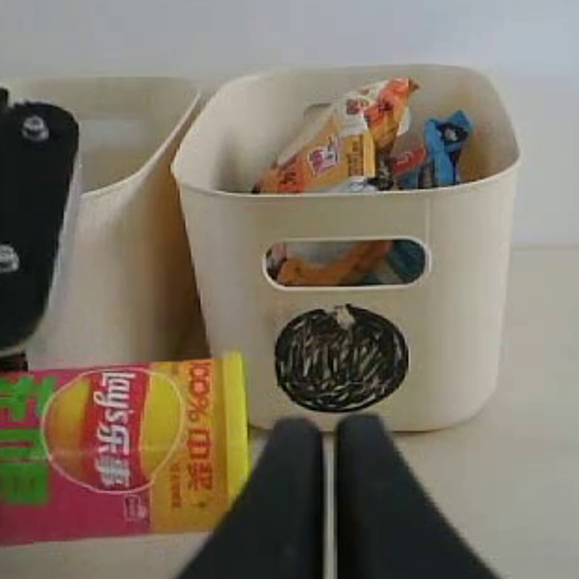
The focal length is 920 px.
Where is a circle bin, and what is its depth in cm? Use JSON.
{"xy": [428, 332], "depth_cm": 45.8}
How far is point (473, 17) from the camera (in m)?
0.617
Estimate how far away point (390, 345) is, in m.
0.460
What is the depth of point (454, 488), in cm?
44.7
